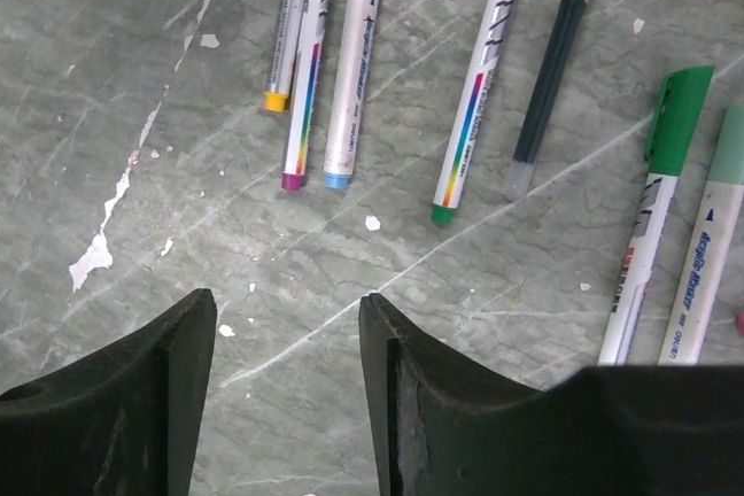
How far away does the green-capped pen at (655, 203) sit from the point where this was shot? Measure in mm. 198 millimeters.
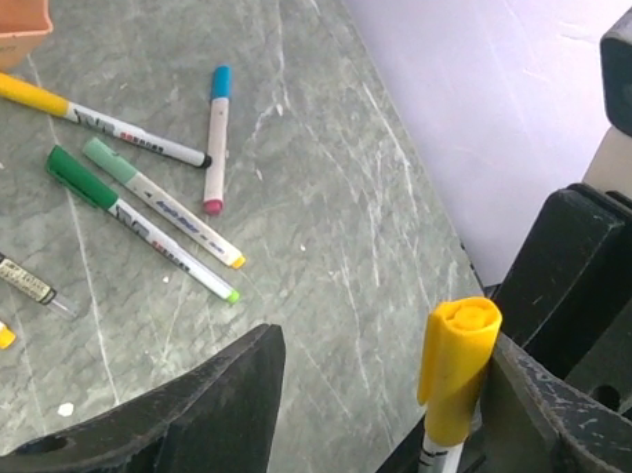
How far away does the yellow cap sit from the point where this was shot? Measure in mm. 123 millimeters.
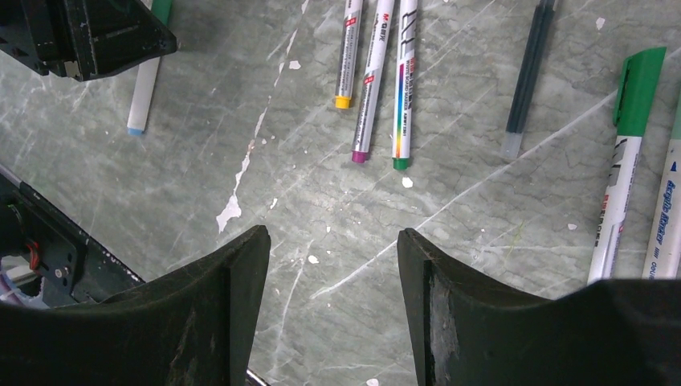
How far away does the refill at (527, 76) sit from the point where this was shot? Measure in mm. 186 millimeters.
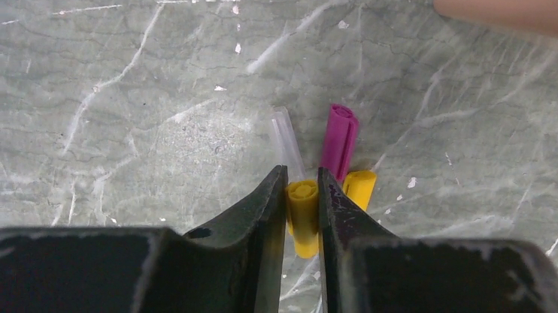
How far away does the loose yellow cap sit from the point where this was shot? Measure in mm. 123 millimeters.
